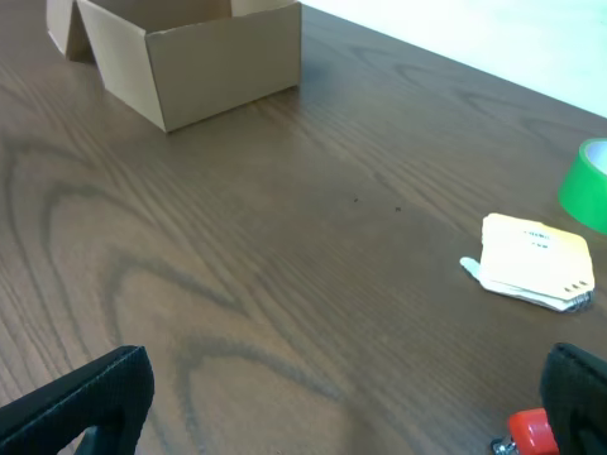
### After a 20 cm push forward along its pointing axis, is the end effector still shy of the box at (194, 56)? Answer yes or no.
Yes

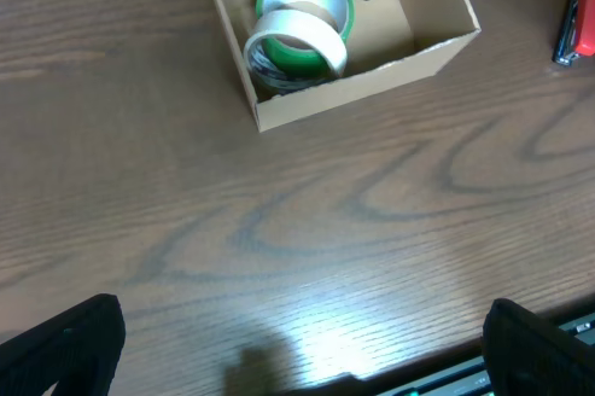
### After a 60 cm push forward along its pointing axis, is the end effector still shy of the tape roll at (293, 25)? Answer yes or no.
No

